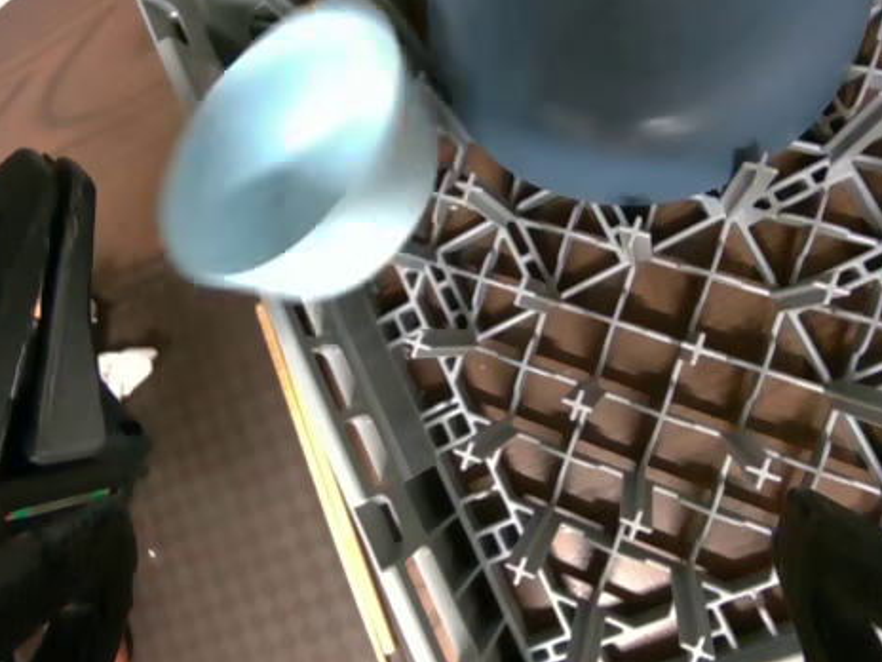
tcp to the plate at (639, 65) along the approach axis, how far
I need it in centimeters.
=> 19.7 cm
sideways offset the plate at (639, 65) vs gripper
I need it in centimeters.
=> 7.0 cm right
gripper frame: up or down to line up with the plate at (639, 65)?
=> up
